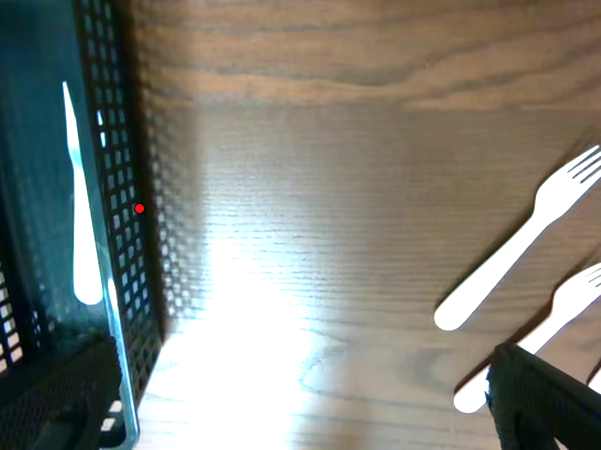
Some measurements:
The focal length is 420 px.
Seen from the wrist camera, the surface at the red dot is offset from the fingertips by 11 cm to the left.
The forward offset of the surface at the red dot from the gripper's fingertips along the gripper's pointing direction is 19 cm.
